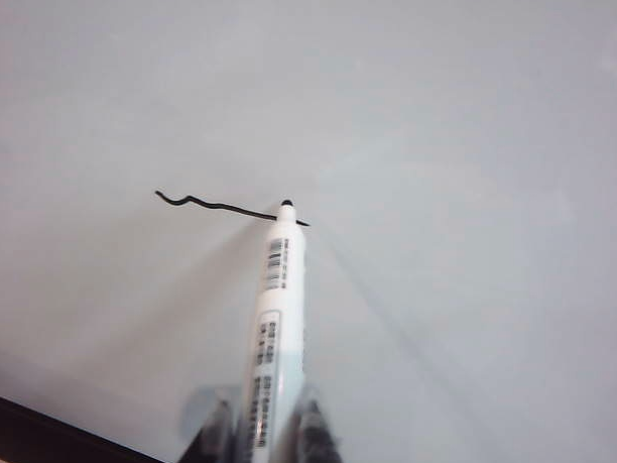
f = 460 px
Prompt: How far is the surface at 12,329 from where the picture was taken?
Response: 31.4 centimetres.

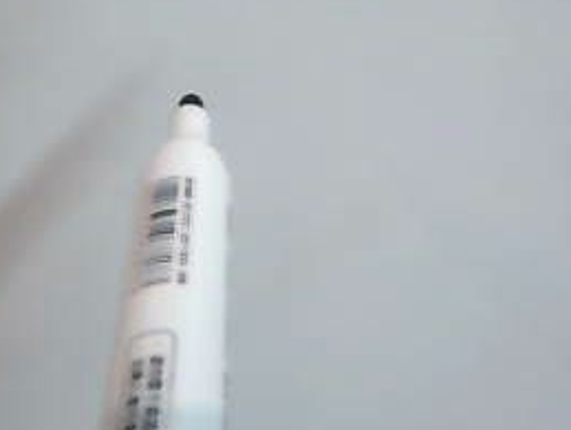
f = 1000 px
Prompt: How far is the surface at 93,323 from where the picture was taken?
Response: 28.0 centimetres.

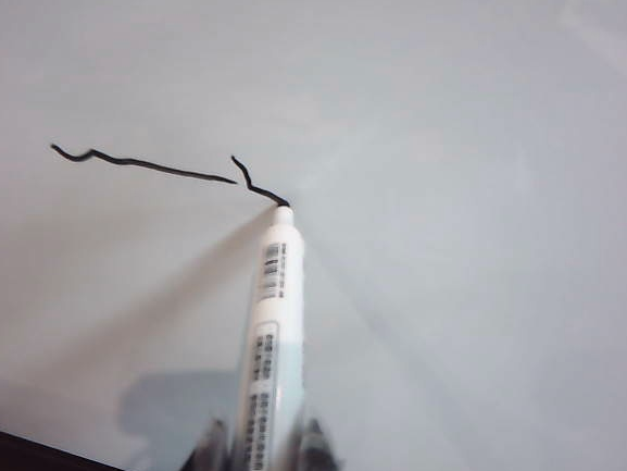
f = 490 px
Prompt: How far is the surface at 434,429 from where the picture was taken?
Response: 23.7 centimetres.

